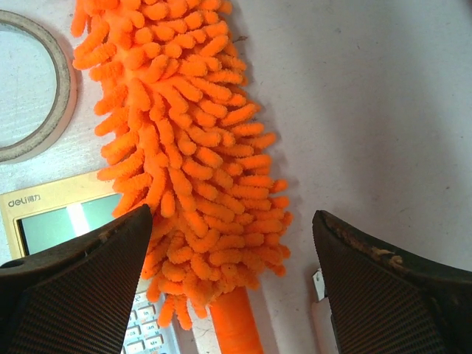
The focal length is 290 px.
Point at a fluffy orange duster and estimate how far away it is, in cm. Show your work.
Position in the image: (186, 156)
Edges: (99, 175), (256, 122)
Size in the image = √((256 − 99)² + (175 − 122)²) = 166 px
Actual size ≈ 9.0 cm
Distance = focal length × actual size / size in the image = 290 × 9.0 / 166 = 15.7 cm
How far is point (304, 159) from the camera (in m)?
0.20
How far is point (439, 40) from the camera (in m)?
0.21
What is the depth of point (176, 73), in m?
0.15
